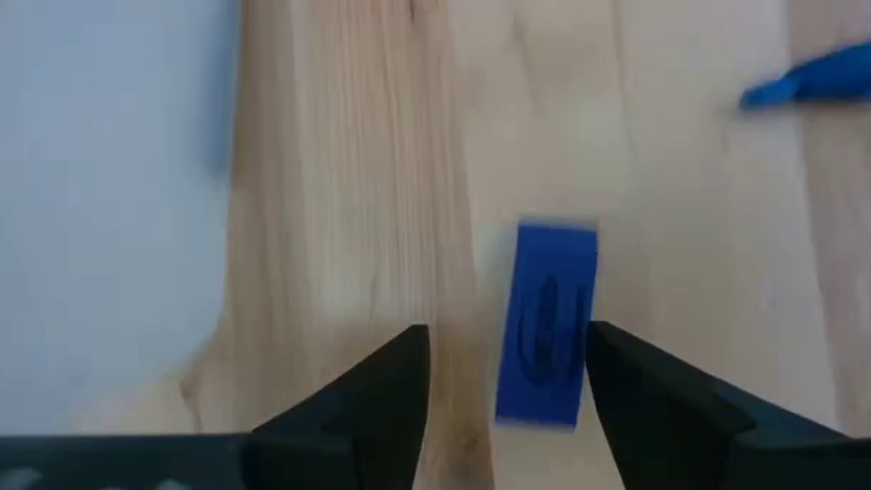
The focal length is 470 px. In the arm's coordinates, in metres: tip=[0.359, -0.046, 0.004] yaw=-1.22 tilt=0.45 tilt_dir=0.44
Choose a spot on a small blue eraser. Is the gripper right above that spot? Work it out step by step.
Small blue eraser: at (549, 344)
Where the gripper would land: (506, 343)
Error right in the picture ~ 0.011 m
Error up in the picture ~ 0.000 m
Picture right, in the arm's axes = (cos(yaw), sin(yaw)) = (cos(-1.22), sin(-1.22)) = (0.344, -0.939)
Picture up, in the arm's axes = (-sin(yaw), cos(yaw)) = (0.939, 0.344)
Move = error right * picture right + error up * picture up = 0.011 * (0.344, -0.939) + 0.000 * (0.939, 0.344) = (0.004, -0.010) m
Target = tip + move = (0.359, -0.046) + (0.004, -0.010) = (0.363, -0.056) m
Distance to move = sqrt(0.004**2 + (-0.010)**2) = 0.011 m
Lined up (within 0.02 m)? 0.011 < 0.02, so yes
